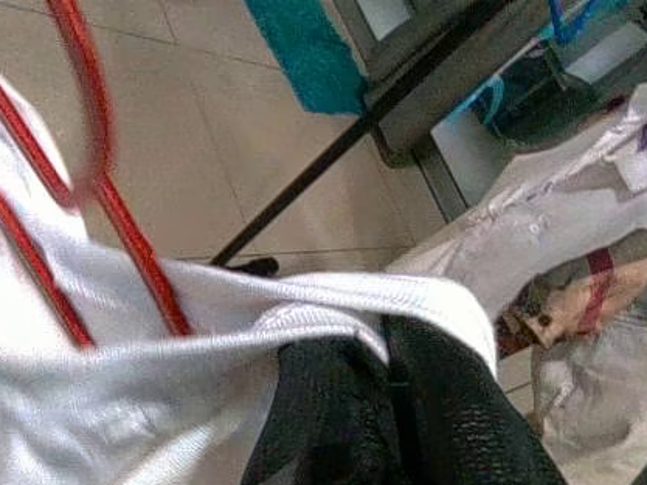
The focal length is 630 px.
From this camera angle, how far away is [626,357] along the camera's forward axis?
1.745ft

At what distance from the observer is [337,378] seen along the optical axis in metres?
0.07

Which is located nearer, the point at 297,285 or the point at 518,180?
the point at 297,285

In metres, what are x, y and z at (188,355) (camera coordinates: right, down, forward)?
(-0.019, 0.016, 0.089)

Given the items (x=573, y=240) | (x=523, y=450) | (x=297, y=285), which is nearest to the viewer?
(x=523, y=450)

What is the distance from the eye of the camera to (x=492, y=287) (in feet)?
2.12

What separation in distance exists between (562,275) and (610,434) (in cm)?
13.9

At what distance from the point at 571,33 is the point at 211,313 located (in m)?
0.55

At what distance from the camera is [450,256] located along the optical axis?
2.365 feet

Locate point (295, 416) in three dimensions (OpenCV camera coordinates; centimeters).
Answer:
(-0.3, 2.0, 6.9)

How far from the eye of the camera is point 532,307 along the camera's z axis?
548 millimetres

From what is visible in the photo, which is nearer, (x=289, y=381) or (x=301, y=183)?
(x=289, y=381)

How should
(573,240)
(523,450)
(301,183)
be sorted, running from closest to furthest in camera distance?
1. (523,450)
2. (573,240)
3. (301,183)

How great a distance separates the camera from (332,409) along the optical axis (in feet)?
0.22

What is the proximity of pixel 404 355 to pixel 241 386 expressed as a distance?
29 millimetres

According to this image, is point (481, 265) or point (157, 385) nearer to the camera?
point (157, 385)

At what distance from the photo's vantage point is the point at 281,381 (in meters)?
0.08

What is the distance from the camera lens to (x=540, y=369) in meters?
0.60

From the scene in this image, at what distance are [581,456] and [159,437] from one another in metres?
0.50

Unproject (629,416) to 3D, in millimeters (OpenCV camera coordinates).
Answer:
(250, 142, 498)

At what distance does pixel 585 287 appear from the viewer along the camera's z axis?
1.705ft
